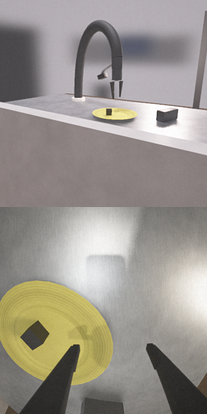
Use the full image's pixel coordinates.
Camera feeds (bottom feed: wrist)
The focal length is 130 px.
**Question:** How far forward is the plate seen at 61,326, measured from the fingertips along where the gripper points (cm)? Just the number.
**Answer:** 6.2

**Question:** How far forward is the block seen at 101,407, measured from the fingertips along where the gripper points (cm)? Just the number.
**Answer:** 4.9

**Question:** How far forward is the cube seen at 35,335, measured from the fingertips along where the gripper points (cm)? Just the number.
**Answer:** 3.5

**Question:** What's the left-right and up-down distance between where the gripper is pointing and the block seen at 101,407 (cm)?
**Answer:** left: 1.6 and down: 23.6

